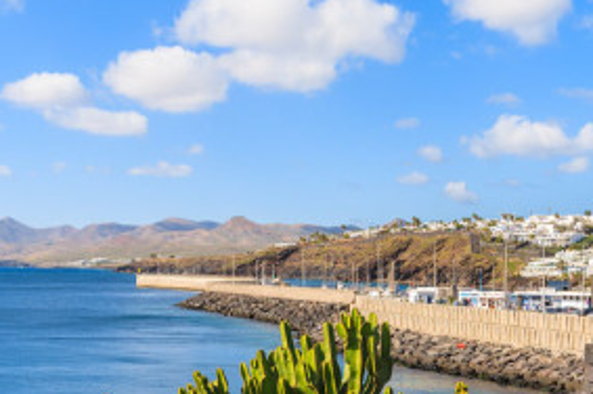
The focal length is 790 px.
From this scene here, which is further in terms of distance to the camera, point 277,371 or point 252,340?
point 252,340

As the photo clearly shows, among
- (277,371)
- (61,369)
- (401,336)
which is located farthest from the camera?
(401,336)

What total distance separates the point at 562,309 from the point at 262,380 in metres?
46.4

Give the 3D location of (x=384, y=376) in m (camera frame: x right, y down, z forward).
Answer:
(0.84, 1.72, 7.38)

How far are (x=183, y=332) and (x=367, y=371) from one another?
48.6 meters

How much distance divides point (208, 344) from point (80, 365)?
11.3 m

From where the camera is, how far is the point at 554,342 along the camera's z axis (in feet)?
107

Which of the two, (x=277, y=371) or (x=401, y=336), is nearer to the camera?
(x=277, y=371)

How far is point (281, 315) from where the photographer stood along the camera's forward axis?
63467 mm

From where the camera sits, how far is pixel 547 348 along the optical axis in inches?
1281

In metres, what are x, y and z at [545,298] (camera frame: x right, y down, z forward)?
(18.10, 7.41, 56.19)

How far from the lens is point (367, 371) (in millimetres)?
7200

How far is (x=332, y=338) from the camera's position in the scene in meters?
7.33

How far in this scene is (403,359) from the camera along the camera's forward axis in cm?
3687

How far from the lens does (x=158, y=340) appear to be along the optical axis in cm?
4846

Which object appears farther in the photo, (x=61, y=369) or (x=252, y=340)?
(x=252, y=340)

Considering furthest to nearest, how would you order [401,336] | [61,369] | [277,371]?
[401,336] > [61,369] > [277,371]

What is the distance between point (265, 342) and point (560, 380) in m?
22.9

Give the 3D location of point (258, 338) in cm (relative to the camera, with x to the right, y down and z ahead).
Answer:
(-245, 928, 5091)

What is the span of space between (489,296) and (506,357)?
946 inches

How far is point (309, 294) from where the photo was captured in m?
69.0

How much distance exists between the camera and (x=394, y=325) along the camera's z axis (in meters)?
45.5

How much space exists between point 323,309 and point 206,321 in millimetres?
10048
